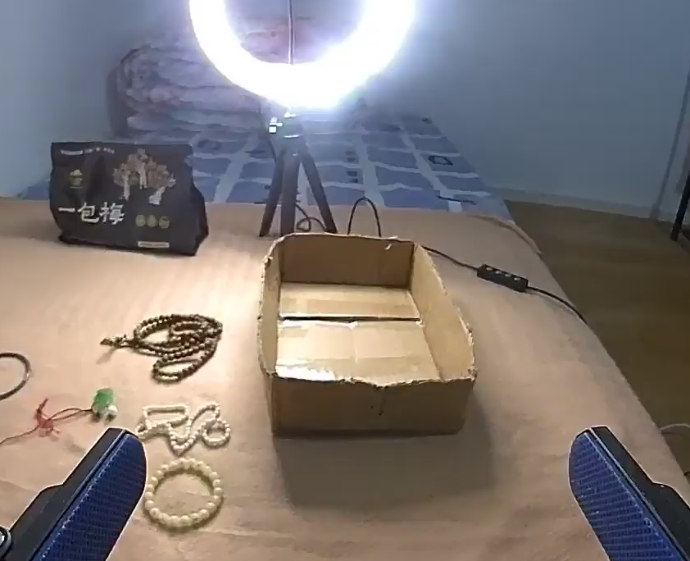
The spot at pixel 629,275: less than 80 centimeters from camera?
No.
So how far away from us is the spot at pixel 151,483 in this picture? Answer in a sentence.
The distance from the camera to the spot at pixel 151,483 is 33.3 centimeters.
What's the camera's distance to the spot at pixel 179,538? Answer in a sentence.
From the lens, the spot at pixel 179,538 is about 30.1 centimeters away.
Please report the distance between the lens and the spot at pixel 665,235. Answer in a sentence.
The camera sees the spot at pixel 665,235 at a depth of 183.8 centimeters.
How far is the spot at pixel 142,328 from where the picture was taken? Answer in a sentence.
Along the camera's viewing axis, the spot at pixel 142,328 is 50.5 centimeters out.
